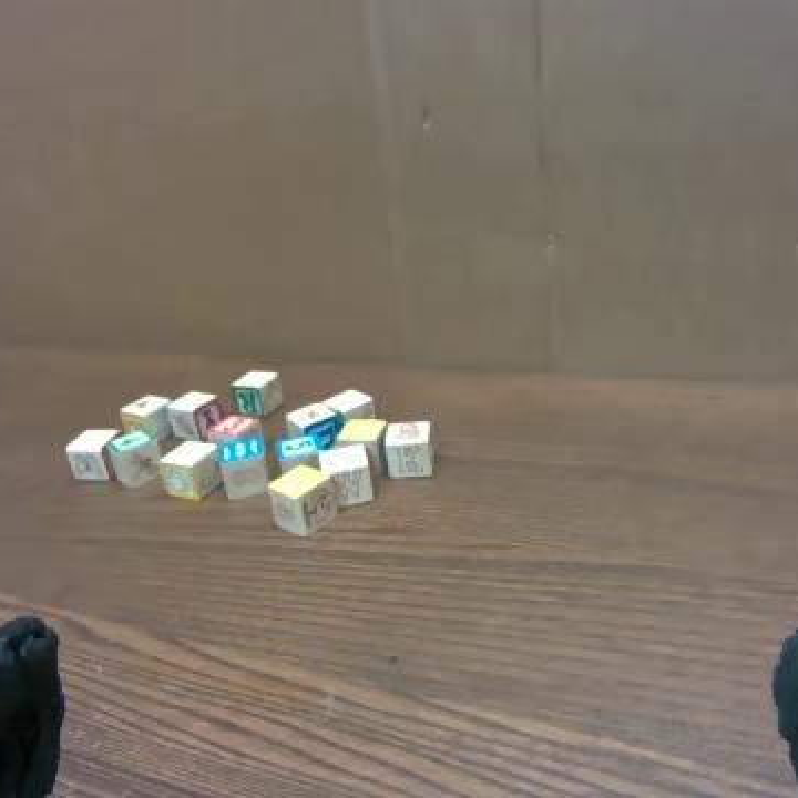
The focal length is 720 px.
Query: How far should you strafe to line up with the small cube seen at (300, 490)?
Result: 3.4 inches to the left
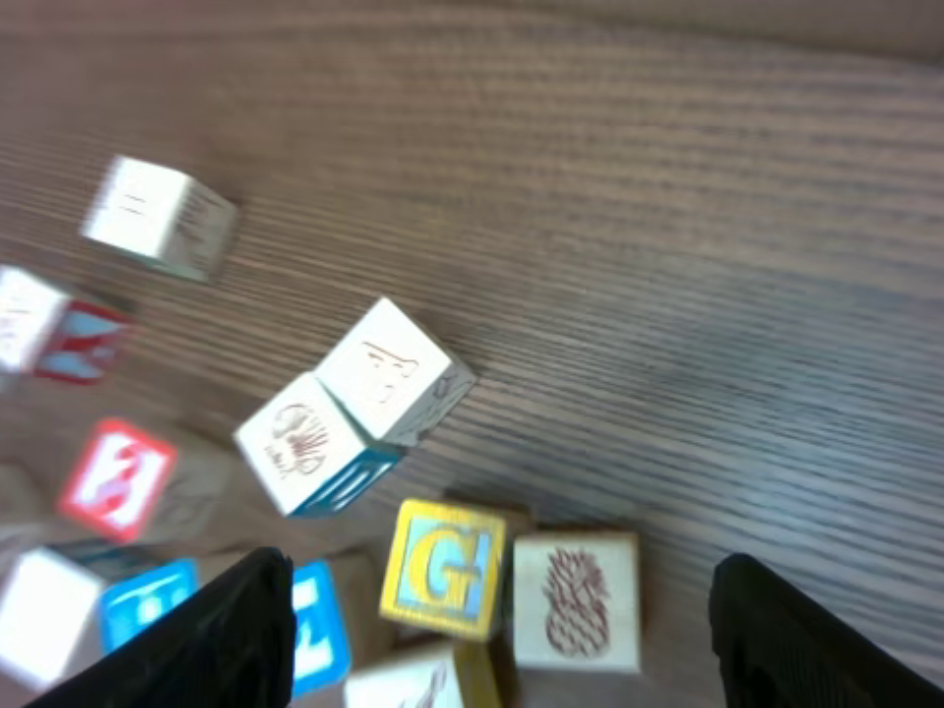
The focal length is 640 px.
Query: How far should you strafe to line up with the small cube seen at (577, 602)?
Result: 0.6 inches to the right
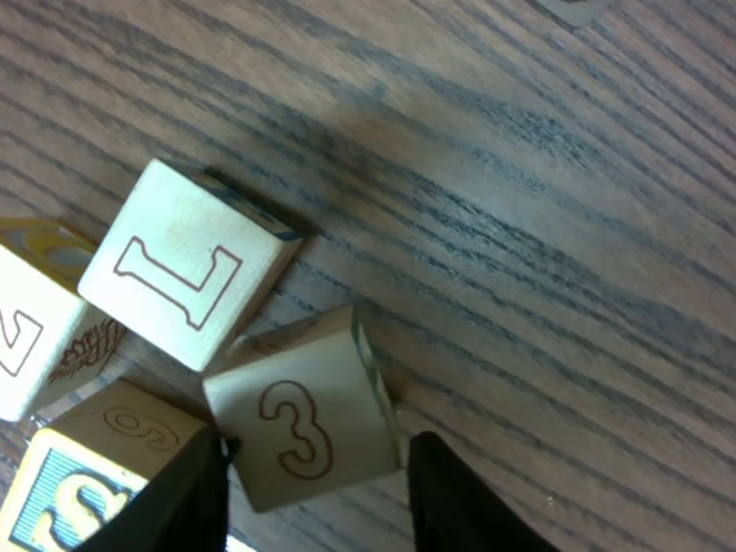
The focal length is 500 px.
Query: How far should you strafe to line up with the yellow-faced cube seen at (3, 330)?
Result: 2.5 inches to the left
